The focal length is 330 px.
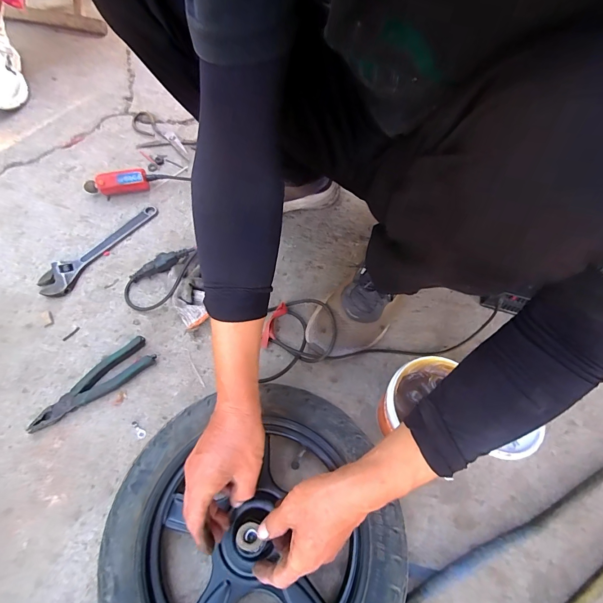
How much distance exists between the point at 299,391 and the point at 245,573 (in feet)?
0.70

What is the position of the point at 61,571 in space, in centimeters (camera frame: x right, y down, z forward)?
(-29.7, 33.6, 41.2)

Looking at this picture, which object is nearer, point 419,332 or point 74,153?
point 419,332

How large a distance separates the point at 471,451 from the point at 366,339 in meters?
0.26

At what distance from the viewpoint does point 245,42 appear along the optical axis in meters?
0.23

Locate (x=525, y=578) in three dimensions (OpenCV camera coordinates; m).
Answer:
(0.287, 0.355, 0.417)

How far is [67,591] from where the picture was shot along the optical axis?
1.321 ft

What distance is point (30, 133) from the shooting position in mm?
747

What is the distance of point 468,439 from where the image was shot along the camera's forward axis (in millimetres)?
269

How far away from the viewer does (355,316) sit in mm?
517

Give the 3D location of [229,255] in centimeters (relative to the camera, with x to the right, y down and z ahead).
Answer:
(-7.0, -4.4, 32.7)

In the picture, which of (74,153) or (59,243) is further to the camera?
(74,153)

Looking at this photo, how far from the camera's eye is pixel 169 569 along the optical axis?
1.367ft

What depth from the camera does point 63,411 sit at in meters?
0.48

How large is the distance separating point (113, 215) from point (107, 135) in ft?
0.78

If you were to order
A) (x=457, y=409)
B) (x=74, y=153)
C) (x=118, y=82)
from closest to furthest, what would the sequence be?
(x=457, y=409) → (x=74, y=153) → (x=118, y=82)

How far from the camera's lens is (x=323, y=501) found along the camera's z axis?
0.31m

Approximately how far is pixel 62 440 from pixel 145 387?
0.13 meters

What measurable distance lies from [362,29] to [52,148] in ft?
2.53

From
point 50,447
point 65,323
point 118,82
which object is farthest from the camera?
point 118,82

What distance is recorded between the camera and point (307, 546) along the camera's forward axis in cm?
30.5

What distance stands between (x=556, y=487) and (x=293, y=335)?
0.43 m
